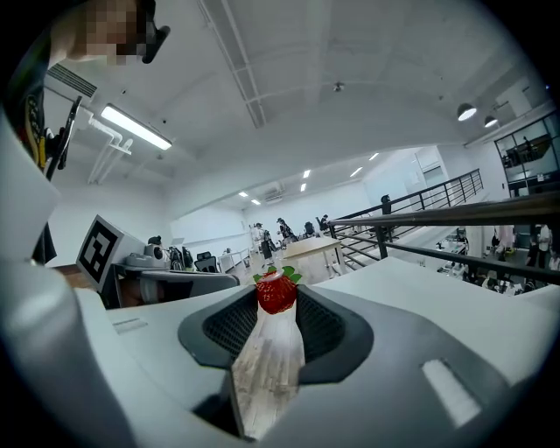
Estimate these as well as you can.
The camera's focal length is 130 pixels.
Question: How far apart are the small red strawberry @ (277,295) and the spot at pixel (205,130) in real space, point to point? Reply in plain English.
Answer: Close to 3.22 m.

Question: Tell me which of the spot at pixel (205,130) and the spot at pixel (196,245) is more distant from the lens. Reply in plain English.
Answer: I'd go with the spot at pixel (196,245).

Question: Which sits closer to the camera, the spot at pixel (368,205) or the small red strawberry @ (277,295), in this frame? Reply in plain English.
Answer: Pretty sure it's the small red strawberry @ (277,295).

